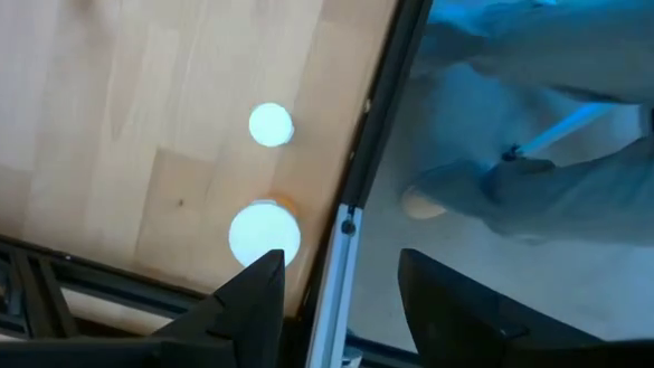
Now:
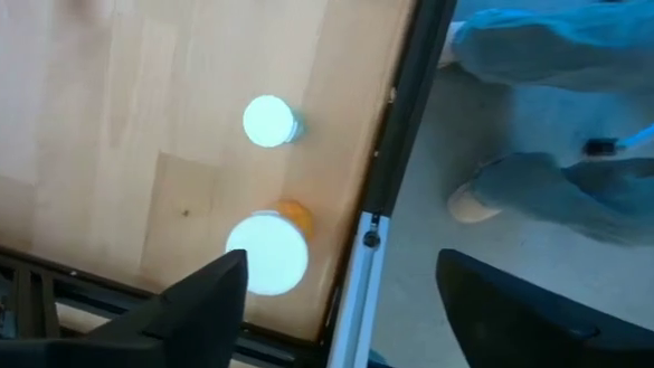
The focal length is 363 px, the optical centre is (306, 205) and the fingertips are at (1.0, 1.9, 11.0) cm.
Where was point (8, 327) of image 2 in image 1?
[15, 309]
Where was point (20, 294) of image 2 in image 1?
[23, 279]
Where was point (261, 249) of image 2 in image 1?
[259, 236]
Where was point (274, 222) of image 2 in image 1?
[274, 210]
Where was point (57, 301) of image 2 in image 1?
[60, 285]
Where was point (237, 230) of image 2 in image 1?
[238, 219]
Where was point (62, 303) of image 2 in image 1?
[62, 287]
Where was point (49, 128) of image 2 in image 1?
[48, 121]
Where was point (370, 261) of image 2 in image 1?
[347, 245]
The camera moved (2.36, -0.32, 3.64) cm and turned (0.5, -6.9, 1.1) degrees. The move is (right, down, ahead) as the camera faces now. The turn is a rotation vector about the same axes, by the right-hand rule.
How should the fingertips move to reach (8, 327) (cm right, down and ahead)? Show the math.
Same point in image 1: (15, 309)
Lens distortion: small
With the camera's turn undone = (15, 309) rotated by (-0.5, 6.9, -1.1) degrees = (82, 309)
Parallax in x = 82 − 8 = 74 px
Pixels from centre = 82 − 306 = -224 px
Depth = (focal length × move right − pixels from centre × move ahead) / parallax = (363 × 2.36 − (-224) × 3.64) / 74 = (856.68 − (-815.36)) / 74 = 1672.04 / 74 = 22.6 cm
Right of the camera ≈ -18.8 cm
Down from the camera ≈ 7.7 cm
Offset = (right, down, depth) − fingertips = (-18.8, 7.7, 22.6) − (1.0, 1.9, 11.0) = (-19.8, 5.8, 11.6) cm
Is that point where the fingertips would close? no
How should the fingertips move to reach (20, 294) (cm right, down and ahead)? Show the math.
Same point in image 1: (23, 279)
Lens distortion: small
With the camera's turn undone = (23, 279) rotated by (-0.5, 6.9, -1.1) degrees = (88, 281)
Parallax in x = 88 − 20 = 68 px
Pixels from centre = 88 − 306 = -218 px
Depth = (focal length × move right − pixels from centre × move ahead) / parallax = (363 × 2.36 − (-218) × 3.64) / 68 = (856.68 − (-793.52)) / 68 = 1650.2 / 68 = 24.3 cm
Right of the camera ≈ -19.4 cm
Down from the camera ≈ 6.1 cm
Offset = (right, down, depth) − fingertips = (-19.4, 6.1, 24.3) − (1.0, 1.9, 11.0) = (-20.4, 4.2, 13.3) cm
Is that point where the fingertips would close? no
